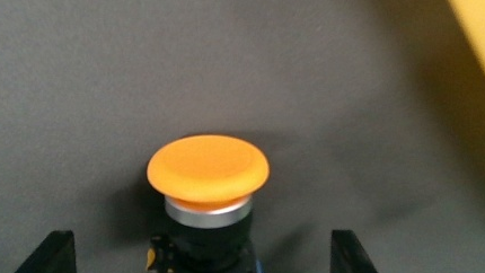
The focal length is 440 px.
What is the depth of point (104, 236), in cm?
16.4
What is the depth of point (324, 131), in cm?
16.5
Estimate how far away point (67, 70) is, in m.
0.149
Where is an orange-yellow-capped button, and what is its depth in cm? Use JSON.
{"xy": [205, 169], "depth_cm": 14.3}
